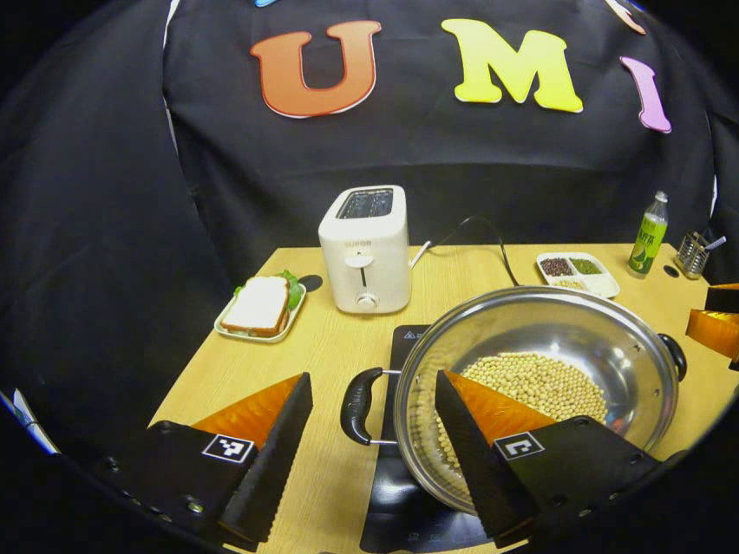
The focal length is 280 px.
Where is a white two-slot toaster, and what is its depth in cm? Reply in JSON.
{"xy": [362, 229], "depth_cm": 35.0}
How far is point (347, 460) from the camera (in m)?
0.212
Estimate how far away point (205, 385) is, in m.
0.294
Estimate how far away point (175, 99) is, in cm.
45.6
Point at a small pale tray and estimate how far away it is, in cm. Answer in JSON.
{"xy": [227, 333], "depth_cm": 36.8}
